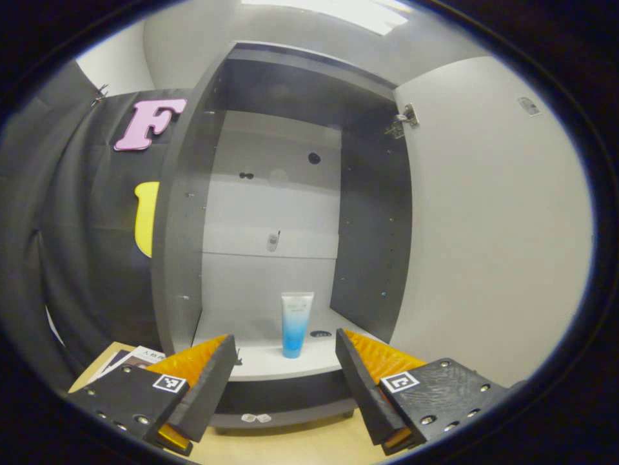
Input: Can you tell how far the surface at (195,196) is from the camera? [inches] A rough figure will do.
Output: approximately 13 inches
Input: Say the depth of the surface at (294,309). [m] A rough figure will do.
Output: approximately 0.33 meters
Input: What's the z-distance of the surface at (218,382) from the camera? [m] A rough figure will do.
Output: approximately 0.08 meters
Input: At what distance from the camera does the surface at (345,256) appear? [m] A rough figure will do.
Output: approximately 0.61 meters
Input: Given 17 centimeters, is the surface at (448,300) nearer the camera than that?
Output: no
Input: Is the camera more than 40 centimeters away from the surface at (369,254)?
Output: yes
